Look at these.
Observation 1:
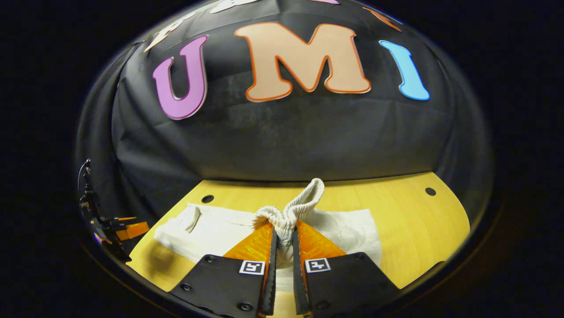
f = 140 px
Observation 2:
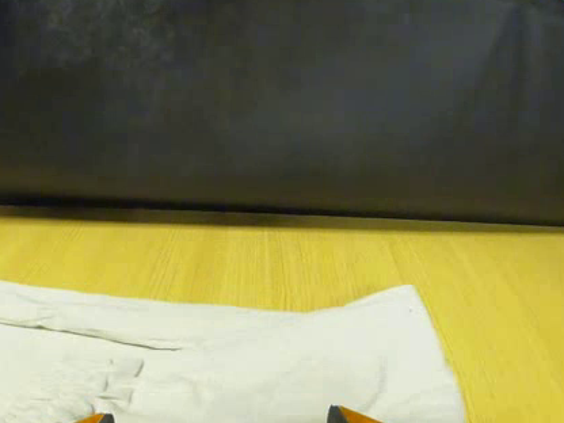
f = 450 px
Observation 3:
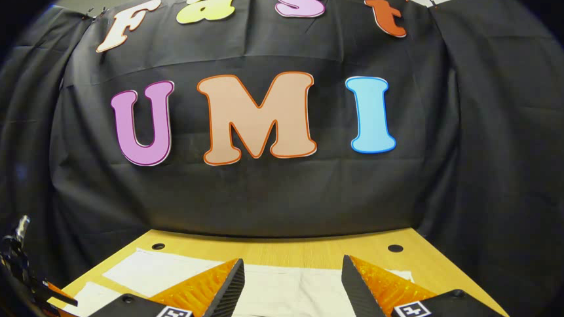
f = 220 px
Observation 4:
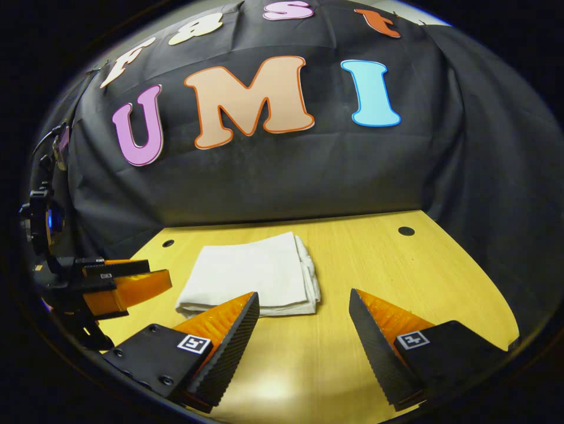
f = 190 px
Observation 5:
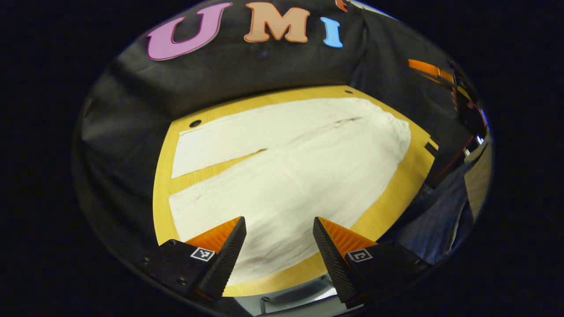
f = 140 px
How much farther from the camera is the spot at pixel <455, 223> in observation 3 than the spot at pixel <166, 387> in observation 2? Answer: 35.9 centimeters
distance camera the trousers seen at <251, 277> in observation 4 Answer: 40.1 centimeters
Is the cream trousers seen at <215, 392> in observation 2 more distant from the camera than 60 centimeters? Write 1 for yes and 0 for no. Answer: 0
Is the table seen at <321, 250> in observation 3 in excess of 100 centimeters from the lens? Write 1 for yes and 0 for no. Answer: 0
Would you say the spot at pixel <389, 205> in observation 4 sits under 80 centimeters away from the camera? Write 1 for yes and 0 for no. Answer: 1
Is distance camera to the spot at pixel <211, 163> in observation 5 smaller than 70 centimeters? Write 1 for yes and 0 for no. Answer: 1
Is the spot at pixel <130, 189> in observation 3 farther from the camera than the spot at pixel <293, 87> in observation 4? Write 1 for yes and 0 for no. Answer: 1
